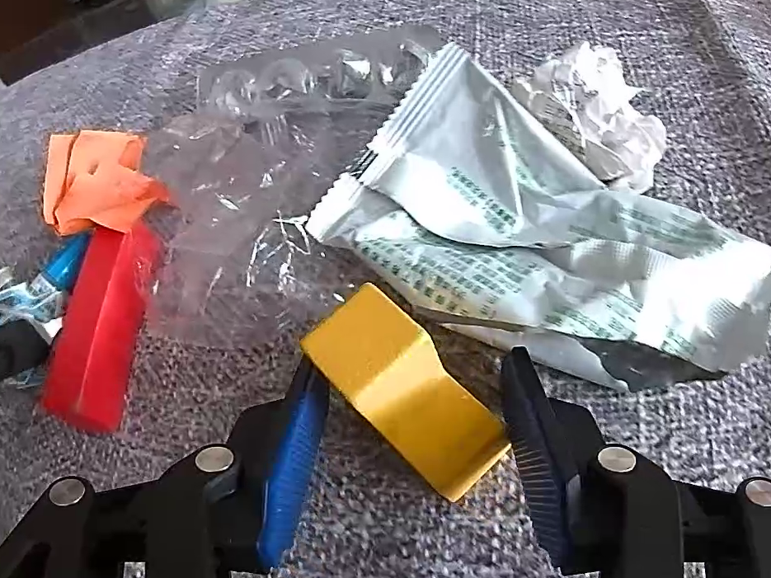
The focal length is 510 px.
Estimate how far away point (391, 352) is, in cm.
9.6
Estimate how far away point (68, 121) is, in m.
0.276
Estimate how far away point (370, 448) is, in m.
0.123
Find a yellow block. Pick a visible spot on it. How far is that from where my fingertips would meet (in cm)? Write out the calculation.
Where the fingertips would meet: at (414, 381), depth ~ 12.9 cm
Yellow block: at (372, 351), depth ~ 9.7 cm
Ahead = object depth - fingertip depth = 9.7 - 12.9 = -3.2 cm
Right of the fingertips ~ -0.9 cm
Down from the fingertips ~ -1.5 cm
Distance = sqrt(ahead**2 + right**2 + down**2) = sqrt((-3.2)**2 + (-0.9)**2 + (-1.5)**2) = 3.6 cm
